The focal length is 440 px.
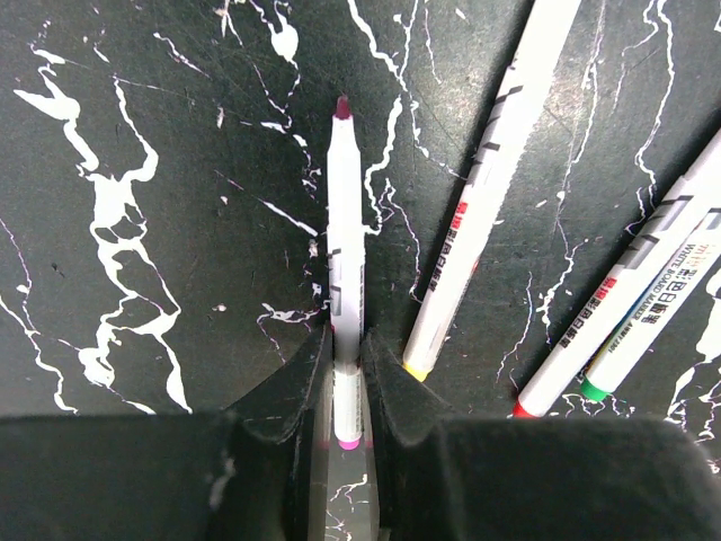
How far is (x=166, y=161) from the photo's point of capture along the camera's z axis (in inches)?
4.40

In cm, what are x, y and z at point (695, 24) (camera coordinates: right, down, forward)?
(7.3, -5.3, 9.4)

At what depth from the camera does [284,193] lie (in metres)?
0.117

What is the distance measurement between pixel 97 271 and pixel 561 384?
15.5 cm

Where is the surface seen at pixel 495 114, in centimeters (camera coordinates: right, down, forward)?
(3.2, -3.6, 10.0)

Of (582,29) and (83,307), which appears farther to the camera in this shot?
(83,307)

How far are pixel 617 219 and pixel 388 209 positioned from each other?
0.213 feet

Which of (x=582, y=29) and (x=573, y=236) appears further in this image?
(x=573, y=236)

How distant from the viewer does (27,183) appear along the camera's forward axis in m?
0.115

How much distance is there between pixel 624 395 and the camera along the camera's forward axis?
17.1cm

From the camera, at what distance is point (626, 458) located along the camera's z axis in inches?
1.25

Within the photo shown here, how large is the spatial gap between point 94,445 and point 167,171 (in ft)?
0.309

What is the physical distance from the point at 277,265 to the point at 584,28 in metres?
0.096

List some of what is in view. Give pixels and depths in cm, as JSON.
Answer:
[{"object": "yellow pen", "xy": [497, 169], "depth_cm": 10.4}, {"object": "purple pen", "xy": [345, 214], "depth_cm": 11.6}]

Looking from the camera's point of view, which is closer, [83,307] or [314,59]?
[314,59]

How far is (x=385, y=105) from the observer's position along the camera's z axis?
0.104m

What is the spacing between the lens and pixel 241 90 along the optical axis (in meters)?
0.101

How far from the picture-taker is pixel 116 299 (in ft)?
0.456
